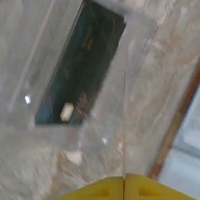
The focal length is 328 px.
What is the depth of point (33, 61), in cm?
26.2
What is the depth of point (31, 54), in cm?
26.2
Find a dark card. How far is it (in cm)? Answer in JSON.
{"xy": [81, 62], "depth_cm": 22.3}
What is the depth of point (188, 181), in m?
0.250
